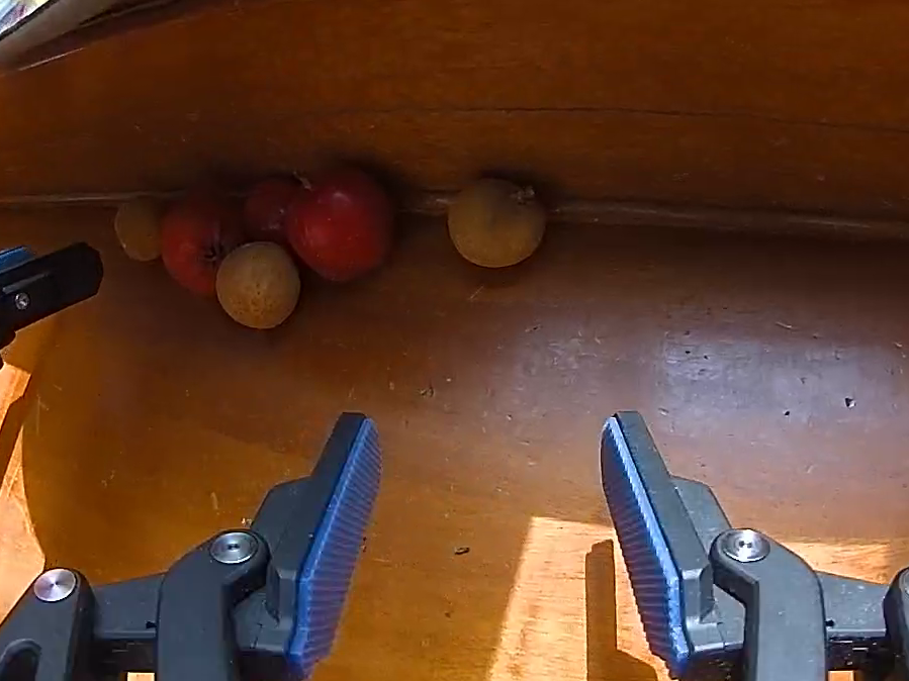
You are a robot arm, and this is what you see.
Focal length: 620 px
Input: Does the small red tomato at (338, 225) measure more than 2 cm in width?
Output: Yes.
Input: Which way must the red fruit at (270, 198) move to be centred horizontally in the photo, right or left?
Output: Right.
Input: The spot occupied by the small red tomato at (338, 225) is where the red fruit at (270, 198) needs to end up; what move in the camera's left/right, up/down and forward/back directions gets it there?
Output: Right: 2.8 cm / down: 1.0 cm / back: 2.0 cm.
